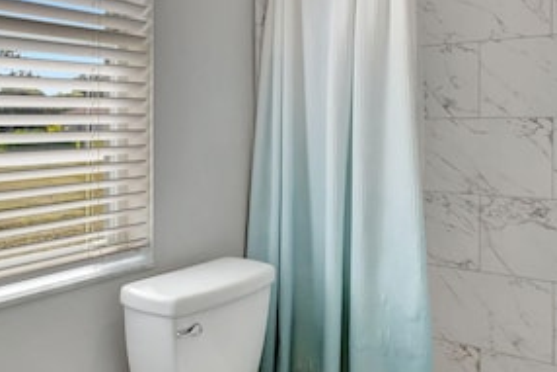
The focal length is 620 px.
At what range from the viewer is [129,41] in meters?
1.70

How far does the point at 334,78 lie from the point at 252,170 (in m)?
0.43

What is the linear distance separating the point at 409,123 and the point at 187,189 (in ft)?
2.29

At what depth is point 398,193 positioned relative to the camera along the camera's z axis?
73.9 inches

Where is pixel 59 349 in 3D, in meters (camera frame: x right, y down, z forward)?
(-0.53, 0.39, 1.60)

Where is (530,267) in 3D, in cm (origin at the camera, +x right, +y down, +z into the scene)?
(95, 30, 236)

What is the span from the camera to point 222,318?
5.57 ft

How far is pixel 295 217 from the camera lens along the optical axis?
2.07m

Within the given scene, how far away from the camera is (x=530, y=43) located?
2278mm

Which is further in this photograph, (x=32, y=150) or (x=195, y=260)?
(x=195, y=260)

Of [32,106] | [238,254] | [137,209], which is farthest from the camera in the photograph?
[238,254]

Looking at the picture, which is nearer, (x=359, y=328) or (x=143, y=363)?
(x=143, y=363)

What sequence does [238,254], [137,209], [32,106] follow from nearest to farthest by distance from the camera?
1. [32,106]
2. [137,209]
3. [238,254]

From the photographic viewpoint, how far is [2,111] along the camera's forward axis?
4.80ft

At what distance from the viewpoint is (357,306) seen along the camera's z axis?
1963 mm

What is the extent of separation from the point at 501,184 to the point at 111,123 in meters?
1.50

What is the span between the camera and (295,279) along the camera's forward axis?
211 cm

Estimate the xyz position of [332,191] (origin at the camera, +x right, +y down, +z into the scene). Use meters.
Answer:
(0.17, 0.01, 1.95)

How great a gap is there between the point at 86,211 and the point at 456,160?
149 centimetres

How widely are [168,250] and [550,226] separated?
140cm

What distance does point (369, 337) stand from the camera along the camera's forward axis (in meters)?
1.97

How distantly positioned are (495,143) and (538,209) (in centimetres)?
29
